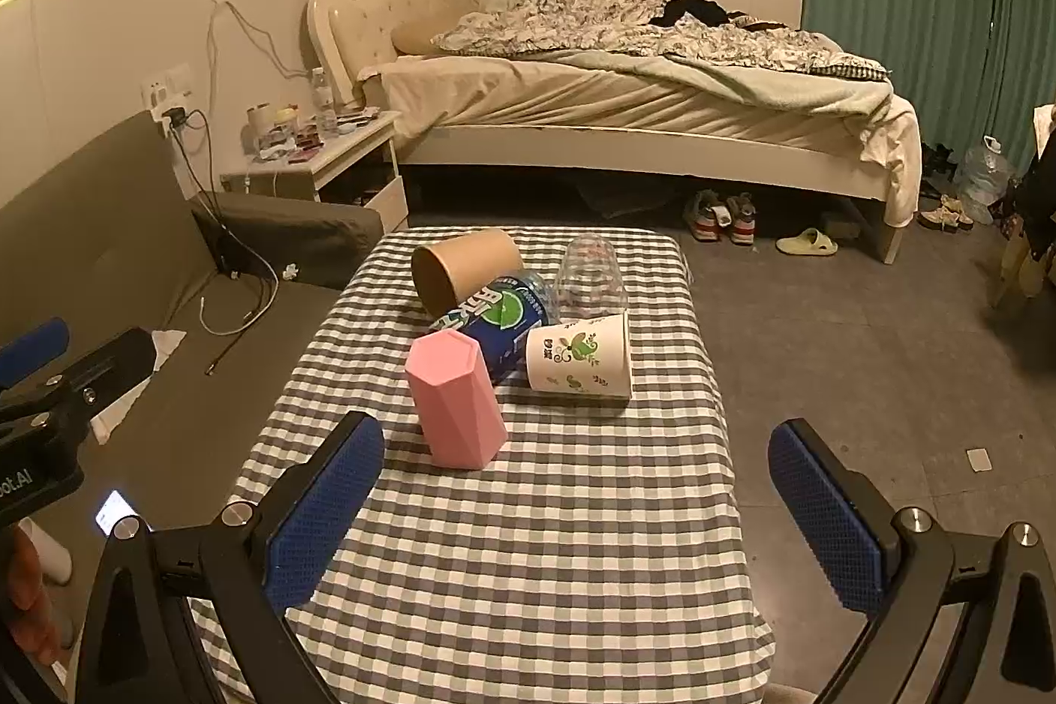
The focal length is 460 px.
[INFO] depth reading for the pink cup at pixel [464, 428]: 0.298 m.
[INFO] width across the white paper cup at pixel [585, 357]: 0.058 m.
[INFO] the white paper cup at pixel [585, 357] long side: 0.081 m.
